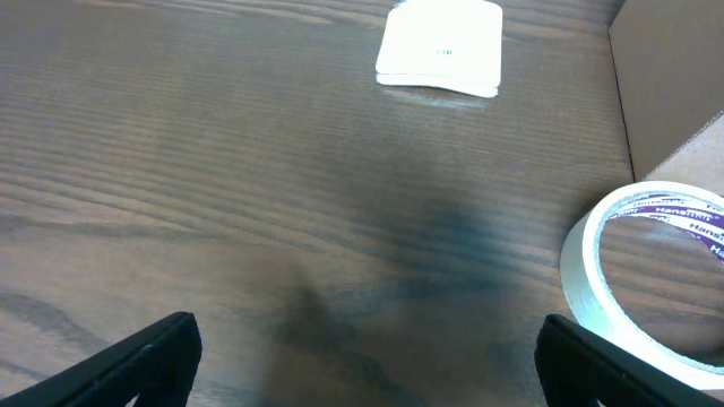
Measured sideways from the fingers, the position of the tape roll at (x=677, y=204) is 15 cm to the right.
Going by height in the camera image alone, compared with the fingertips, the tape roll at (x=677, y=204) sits higher.
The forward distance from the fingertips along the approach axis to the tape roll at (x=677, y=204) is 9 cm.
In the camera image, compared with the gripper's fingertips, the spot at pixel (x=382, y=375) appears lower.
